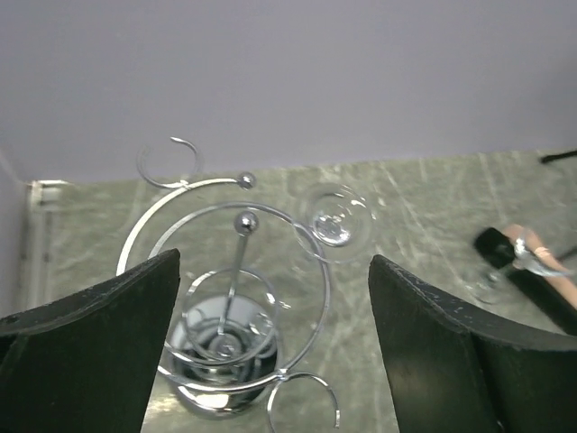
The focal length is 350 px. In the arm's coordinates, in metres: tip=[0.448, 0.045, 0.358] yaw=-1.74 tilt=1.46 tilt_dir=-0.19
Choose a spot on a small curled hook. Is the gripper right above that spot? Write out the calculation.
Small curled hook: at (141, 161)
Where the gripper would land: (235, 382)
Gap right in the picture ≈ -0.172 m
Gap up in the picture ≈ 0.292 m
Picture right, in the arm's axes = (cos(yaw), sin(yaw)) = (cos(-1.74), sin(-1.74)) = (-0.168, -0.986)
Picture up, in the arm's axes = (-sin(yaw), cos(yaw)) = (0.986, -0.168)
Move = gap right × picture right + gap up × picture up = -0.172 × (-0.168, -0.986) + 0.292 × (0.986, -0.168) = (0.317, 0.121) m
Target = tip + move = (0.448, 0.045) + (0.317, 0.121) = (0.765, 0.166) m
Length of the move = √(0.317² + 0.121²) = 0.339 m
Lined up (within 0.02 m)? 0.339 ≥ 0.02, so no
